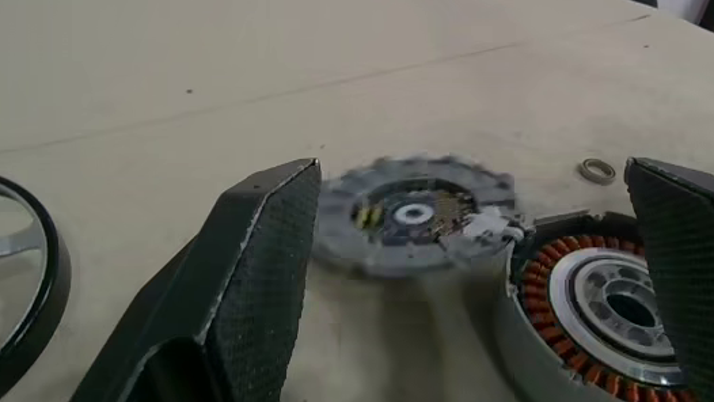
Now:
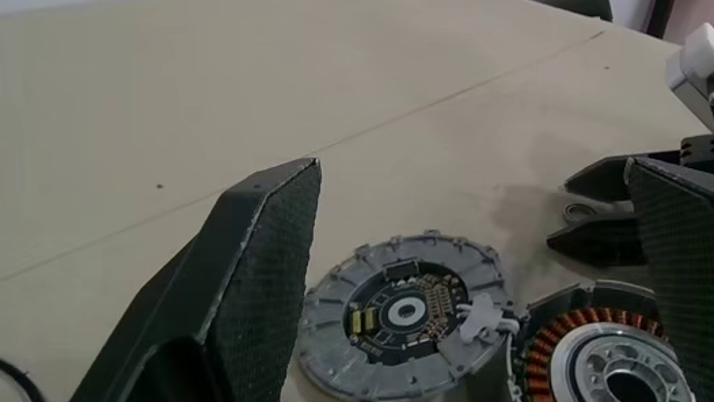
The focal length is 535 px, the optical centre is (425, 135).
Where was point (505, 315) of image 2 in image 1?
[511, 224]
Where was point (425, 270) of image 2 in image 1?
[438, 186]
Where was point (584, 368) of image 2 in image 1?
[584, 283]
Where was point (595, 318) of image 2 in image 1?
[602, 244]
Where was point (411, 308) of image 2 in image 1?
[419, 212]
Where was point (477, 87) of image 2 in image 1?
[511, 46]
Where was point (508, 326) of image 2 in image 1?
[512, 233]
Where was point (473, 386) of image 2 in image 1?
[470, 293]
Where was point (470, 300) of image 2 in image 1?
[478, 211]
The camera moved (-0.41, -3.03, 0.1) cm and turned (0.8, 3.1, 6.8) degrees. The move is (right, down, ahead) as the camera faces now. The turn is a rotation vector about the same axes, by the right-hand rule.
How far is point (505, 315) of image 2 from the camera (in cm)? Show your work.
Match in image 1: (511, 224)
Lens distortion: small
With the camera's turn undone = (511, 224) rotated by (-0.8, -3.1, -6.8) degrees = (492, 222)
Parallax in y = 222 - 315 = -93 px
Pixels from centre = 222 - 135 = 87 px
Depth = (focal length * move down - pixels from centre * move ahead) / parallax = (535 * (-3.03) - 87 * 0.1) / (-93) = (-1621.05 - 8.7) / (-93) = -1629.75 / (-93) = 17.5 cm
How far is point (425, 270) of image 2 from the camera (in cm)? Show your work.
Match in image 1: (438, 186)
Lens distortion: small
With the camera's turn undone = (438, 186) rotated by (-0.8, -3.1, -6.8) degrees = (416, 193)
Parallax in y = 193 - 270 = -77 px
Pixels from centre = 193 - 135 = 58 px
Depth = (focal length * move down - pixels from centre * move ahead) / parallax = (535 * (-3.03) - 58 * 0.1) / (-77) = (-1621.05 - 5.8) / (-77) = -1626.85 / (-77) = 21.1 cm
